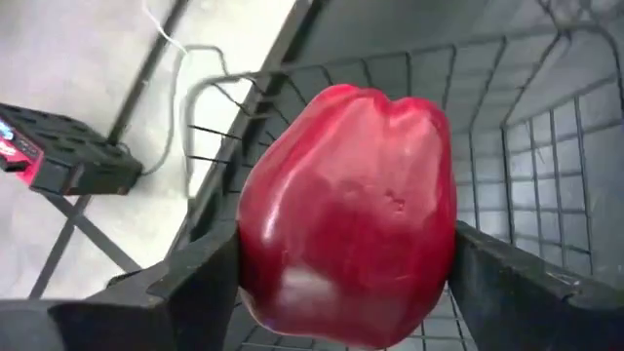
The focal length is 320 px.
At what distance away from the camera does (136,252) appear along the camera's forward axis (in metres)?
1.436

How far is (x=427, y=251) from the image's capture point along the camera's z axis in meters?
0.085

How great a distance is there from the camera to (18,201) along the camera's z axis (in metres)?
1.681

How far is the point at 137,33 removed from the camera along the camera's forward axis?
152.4cm

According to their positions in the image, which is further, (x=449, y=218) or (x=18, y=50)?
(x=18, y=50)

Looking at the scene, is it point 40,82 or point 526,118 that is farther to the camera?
point 40,82

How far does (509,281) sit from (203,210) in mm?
341

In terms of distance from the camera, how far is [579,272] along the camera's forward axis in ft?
0.888

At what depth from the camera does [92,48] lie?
1619 mm

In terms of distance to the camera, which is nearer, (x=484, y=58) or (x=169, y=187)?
(x=484, y=58)

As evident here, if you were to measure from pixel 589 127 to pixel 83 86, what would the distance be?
2.021 m

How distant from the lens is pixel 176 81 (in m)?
1.393

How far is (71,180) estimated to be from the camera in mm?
1144

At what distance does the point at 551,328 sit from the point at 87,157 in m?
1.487

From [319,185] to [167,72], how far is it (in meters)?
1.571

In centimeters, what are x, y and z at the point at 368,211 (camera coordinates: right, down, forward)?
(1.4, 0.8, 8.3)

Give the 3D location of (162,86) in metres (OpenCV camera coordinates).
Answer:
(-0.693, -0.420, 1.427)

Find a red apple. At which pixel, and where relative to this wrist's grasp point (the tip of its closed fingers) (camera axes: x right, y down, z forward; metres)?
[346, 209], offset (-0.002, -0.011, -0.026)
